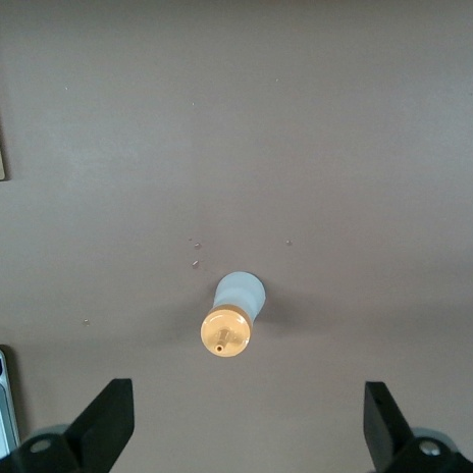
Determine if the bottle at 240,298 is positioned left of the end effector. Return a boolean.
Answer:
True
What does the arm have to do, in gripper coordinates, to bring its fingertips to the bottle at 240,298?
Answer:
1.2 inches left, 1.5 inches down and 12.0 inches forward
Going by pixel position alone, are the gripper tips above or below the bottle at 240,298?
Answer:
Below
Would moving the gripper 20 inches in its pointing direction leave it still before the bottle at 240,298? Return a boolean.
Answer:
False
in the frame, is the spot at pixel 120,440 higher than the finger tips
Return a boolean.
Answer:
False
